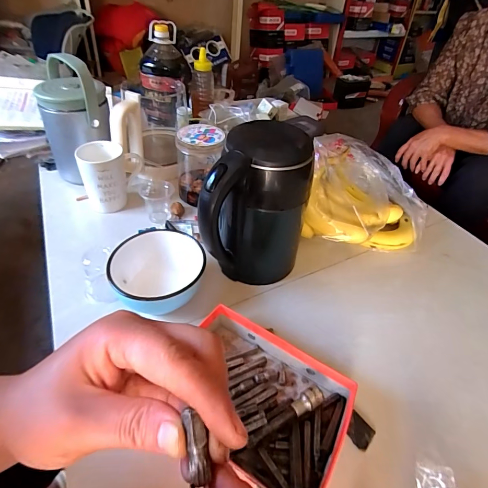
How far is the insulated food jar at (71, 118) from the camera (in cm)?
71.2
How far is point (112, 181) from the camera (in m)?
0.63
